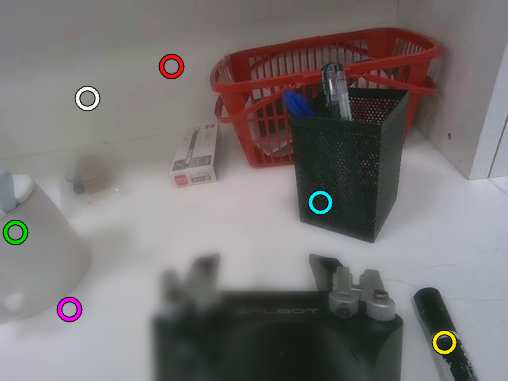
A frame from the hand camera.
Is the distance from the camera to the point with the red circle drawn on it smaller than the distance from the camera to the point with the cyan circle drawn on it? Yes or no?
No.
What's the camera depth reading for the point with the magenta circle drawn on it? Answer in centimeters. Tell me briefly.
Approximately 26.1 cm.
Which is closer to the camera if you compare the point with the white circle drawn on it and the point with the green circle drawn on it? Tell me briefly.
The point with the green circle drawn on it sits closer.
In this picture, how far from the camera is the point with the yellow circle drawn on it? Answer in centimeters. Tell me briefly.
The camera is 17.7 cm from the point with the yellow circle drawn on it.
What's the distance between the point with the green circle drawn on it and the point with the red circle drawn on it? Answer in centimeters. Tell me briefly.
Close to 34.1 cm.
